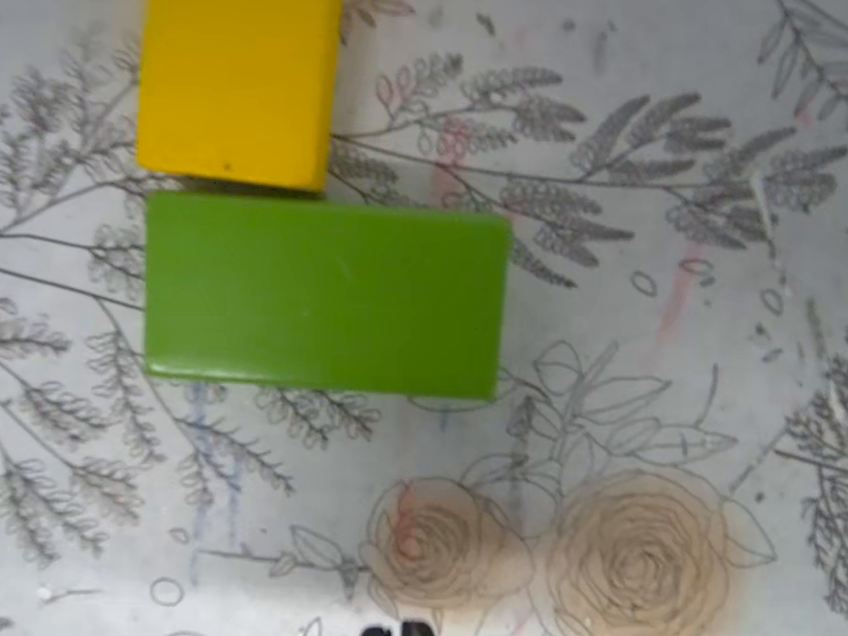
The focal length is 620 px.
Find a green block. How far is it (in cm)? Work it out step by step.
Position in the image: (307, 295)
Edge pixels: (146, 282), (501, 307)
Size in pixels = sqrt((501 - 146)**2 + (307 - 282)**2) = 356 px
True size ~ 5.9 cm
Distance = focal length * true size / size in pixels = 620 * 5.9 / 356 = 10.3 cm
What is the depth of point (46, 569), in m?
0.124
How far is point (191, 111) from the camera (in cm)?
9.8
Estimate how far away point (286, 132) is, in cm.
9.9
